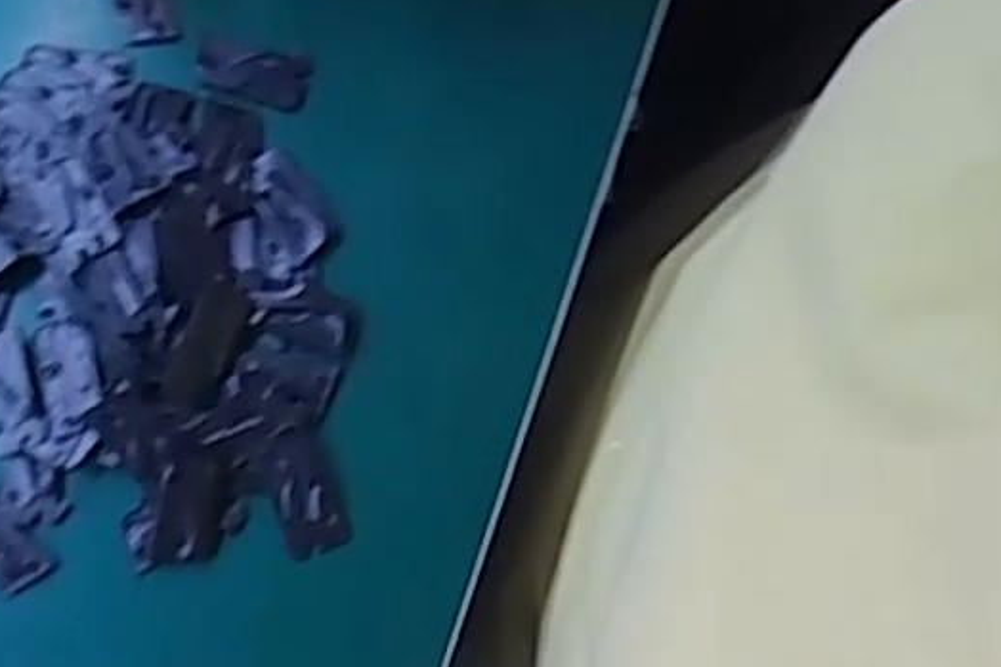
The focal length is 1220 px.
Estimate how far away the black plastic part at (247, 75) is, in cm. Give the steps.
Endpoints: (196, 67), (310, 87)
Physical size ~ 3.5 cm
Size in pixels = sqrt((310 - 196)**2 + (87 - 67)**2) = 116 px
Distance = focal length * physical size / size in pixels = 1220 * 3.5 / 116 = 36.8 cm
